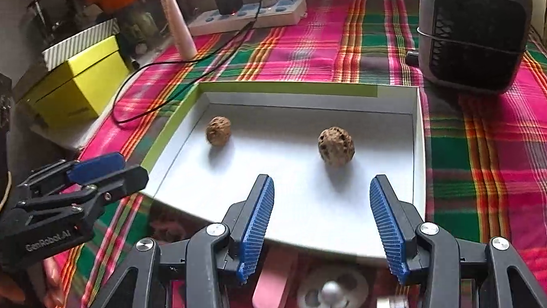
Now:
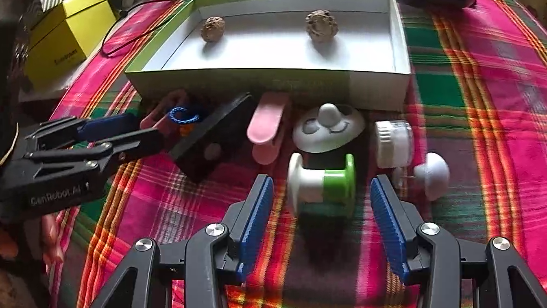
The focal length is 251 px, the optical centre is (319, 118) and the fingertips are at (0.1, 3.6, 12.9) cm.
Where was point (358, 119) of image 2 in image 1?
[362, 292]
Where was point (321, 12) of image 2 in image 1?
[335, 135]
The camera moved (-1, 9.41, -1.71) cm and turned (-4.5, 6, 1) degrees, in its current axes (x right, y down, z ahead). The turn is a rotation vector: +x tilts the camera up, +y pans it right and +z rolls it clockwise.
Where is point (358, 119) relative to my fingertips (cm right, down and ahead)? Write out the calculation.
Same point in image 1: (362, 292)
Lens distortion: too large to triangulate
Depth by eye ≈ 15.0 cm
Right of the camera = (x - centre x) · depth / focal length = (358 - 319) · 15.0 / 251 = 2.3 cm
Down from the camera = (y - centre y) · depth / focal length = (119 - 118) · 15.0 / 251 = 0.1 cm
From the fingertips = (right, down, depth) - fingertips = (2.3, 0.1, 15.0) - (0.1, 3.6, 12.9) = (2.2, -3.5, 2.1) cm
If I closed now, would that point be between the fingertips? no
